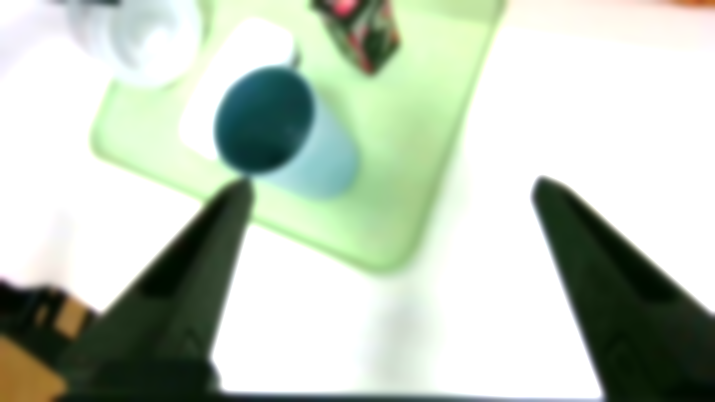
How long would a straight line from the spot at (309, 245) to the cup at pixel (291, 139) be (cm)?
9.0 centimeters
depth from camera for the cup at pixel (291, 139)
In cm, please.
29.2 centimeters
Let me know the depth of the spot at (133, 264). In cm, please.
36.1 centimeters
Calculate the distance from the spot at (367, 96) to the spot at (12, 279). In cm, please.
44.7 centimeters
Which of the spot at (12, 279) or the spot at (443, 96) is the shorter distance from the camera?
the spot at (443, 96)
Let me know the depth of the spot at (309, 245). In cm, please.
31.0 centimeters
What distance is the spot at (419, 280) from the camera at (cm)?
28.1 centimeters
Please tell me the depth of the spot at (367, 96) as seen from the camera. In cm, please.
31.8 centimeters
